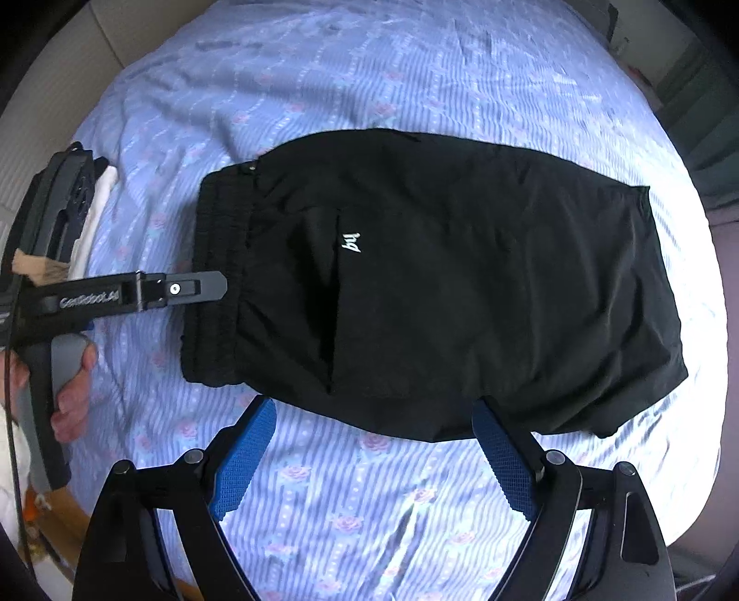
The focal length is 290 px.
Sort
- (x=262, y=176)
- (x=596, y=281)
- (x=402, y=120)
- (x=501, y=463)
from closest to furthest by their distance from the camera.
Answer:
(x=501, y=463) → (x=262, y=176) → (x=596, y=281) → (x=402, y=120)

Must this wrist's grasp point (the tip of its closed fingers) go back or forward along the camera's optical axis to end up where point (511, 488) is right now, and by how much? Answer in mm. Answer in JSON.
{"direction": "back", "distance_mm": 59}

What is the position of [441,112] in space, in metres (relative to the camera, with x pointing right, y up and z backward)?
(0.072, 0.215, -0.236)

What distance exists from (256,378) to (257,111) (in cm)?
27.7

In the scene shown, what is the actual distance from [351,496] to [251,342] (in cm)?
13.9

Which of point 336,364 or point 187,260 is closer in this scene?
point 336,364

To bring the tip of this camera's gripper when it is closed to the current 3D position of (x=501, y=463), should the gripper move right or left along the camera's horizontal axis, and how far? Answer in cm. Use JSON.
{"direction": "right", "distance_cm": 4.2}

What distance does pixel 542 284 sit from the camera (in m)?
0.20

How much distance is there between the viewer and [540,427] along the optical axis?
7.19 inches

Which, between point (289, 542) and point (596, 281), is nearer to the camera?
point (289, 542)

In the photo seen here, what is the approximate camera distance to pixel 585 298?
0.663 feet

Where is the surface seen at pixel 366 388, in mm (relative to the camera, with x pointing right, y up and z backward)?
(-4, -44, -174)

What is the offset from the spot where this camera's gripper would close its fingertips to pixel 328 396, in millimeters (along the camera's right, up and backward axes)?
(-29, -12, -42)

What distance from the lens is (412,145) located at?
0.20m

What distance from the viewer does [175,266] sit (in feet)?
0.68

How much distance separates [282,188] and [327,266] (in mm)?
80

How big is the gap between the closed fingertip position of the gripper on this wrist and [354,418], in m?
0.06

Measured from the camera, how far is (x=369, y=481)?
192 millimetres

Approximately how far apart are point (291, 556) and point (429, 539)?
0.395 feet

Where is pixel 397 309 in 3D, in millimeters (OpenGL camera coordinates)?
(16, 6, -184)

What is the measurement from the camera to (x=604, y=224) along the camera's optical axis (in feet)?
0.72

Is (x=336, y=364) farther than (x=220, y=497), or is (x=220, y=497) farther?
(x=336, y=364)

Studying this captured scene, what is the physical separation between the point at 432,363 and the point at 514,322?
71 mm

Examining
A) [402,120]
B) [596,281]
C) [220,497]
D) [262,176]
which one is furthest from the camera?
[402,120]

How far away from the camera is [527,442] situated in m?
0.07

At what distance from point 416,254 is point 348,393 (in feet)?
0.34

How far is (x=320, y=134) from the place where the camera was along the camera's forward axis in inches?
7.67
